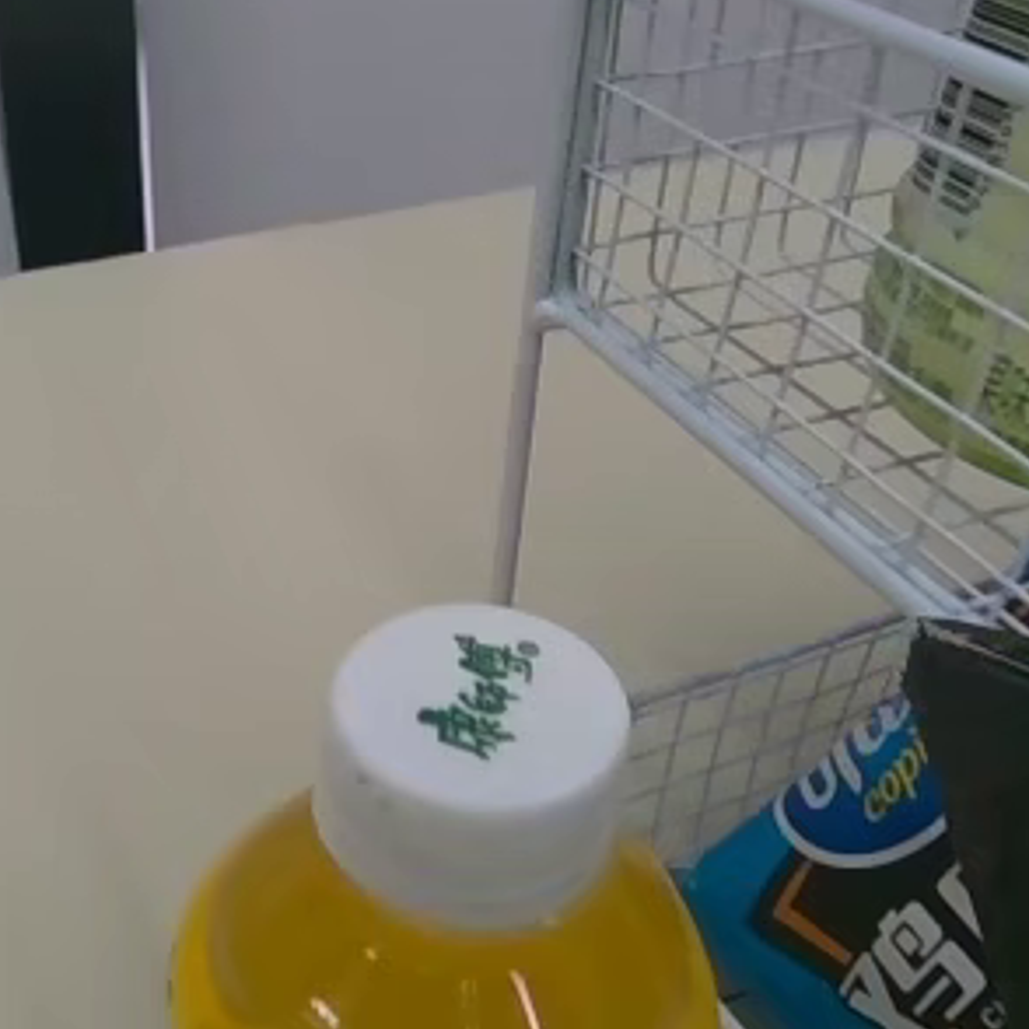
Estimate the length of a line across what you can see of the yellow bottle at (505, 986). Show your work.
True span: about 6.0 cm
Endpoints: (173, 986), (712, 986)
Span in pixels = 712 - 173 = 539 px
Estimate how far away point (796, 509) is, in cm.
17.9
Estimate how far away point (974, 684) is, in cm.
9.3
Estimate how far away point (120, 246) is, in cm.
71.2
